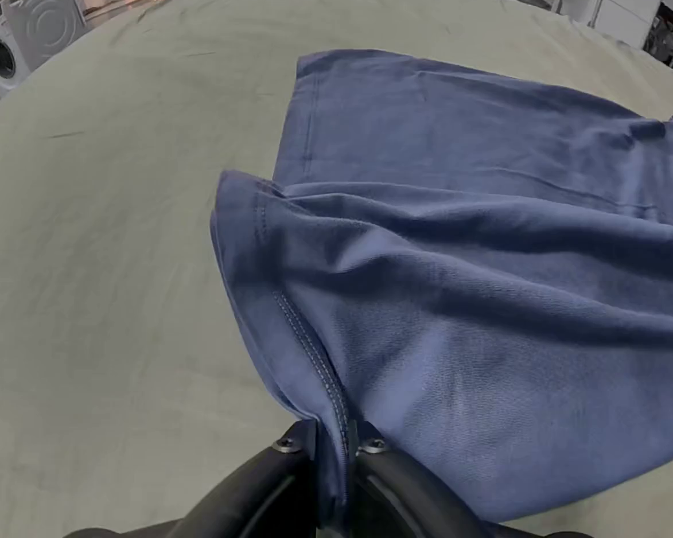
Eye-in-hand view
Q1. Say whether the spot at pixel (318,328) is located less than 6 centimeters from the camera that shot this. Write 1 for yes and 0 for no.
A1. 0

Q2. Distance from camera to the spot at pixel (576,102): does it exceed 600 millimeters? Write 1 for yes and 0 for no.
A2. 0

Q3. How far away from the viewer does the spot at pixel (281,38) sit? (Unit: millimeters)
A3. 304 millimeters.

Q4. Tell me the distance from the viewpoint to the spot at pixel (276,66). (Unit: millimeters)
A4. 258 millimeters.

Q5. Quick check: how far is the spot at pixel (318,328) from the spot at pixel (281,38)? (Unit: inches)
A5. 13.3 inches.

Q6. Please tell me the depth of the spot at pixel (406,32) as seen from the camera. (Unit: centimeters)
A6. 31.7 centimeters.

